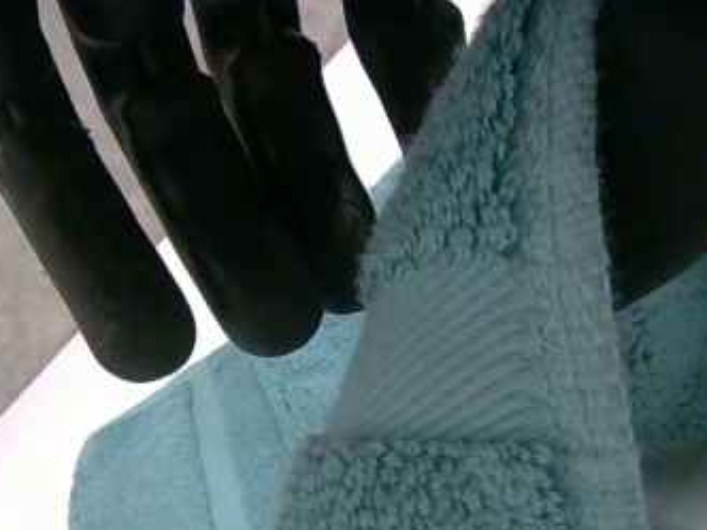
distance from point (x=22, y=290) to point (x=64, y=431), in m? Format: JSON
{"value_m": 0.17}
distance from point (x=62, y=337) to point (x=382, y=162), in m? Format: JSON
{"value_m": 0.32}
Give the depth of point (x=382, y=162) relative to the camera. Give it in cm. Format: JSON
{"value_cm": 49}
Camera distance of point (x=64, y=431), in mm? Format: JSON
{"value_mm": 518}
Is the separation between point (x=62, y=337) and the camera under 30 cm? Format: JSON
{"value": false}
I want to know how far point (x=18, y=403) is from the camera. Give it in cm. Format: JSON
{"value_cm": 64}
